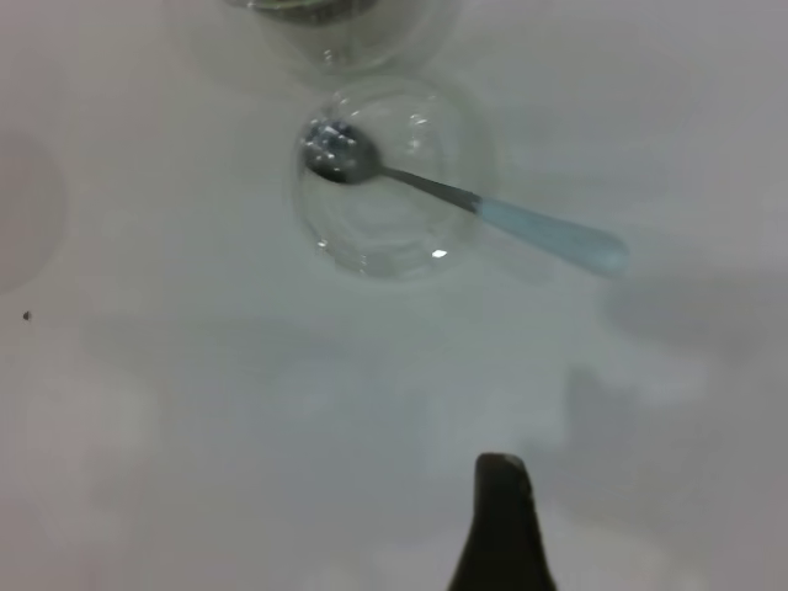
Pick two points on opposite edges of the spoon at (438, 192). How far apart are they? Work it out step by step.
Real span ≈ 15.3 cm
Opposite edges: (302, 138), (625, 267)
Apparent span = √((625 − 302)² + (267 − 138)²) = 348 px
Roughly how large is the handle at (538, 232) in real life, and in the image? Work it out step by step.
Real span ≈ 6.5 cm
Opposite edges: (478, 212), (627, 262)
Apparent span = √((627 − 478)² + (262 − 212)²) = 157 px
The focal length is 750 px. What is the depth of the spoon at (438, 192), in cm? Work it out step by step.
Distance = focal length × real span / apparent span = 750 × 15.3 / 348 = 33.0 cm
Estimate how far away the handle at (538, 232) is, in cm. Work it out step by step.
Distance = focal length × real span / apparent span = 750 × 6.5 / 157 = 31.1 cm
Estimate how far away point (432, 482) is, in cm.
31.8
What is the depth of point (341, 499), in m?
0.327
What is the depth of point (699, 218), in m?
0.303
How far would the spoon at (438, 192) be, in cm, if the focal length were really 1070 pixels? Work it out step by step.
Distance = focal length × real span / apparent span = 1070 × 15.3 / 348 = 47.0 cm
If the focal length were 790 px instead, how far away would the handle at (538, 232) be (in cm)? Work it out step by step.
Distance = focal length × real span / apparent span = 790 × 6.5 / 157 = 32.7 cm
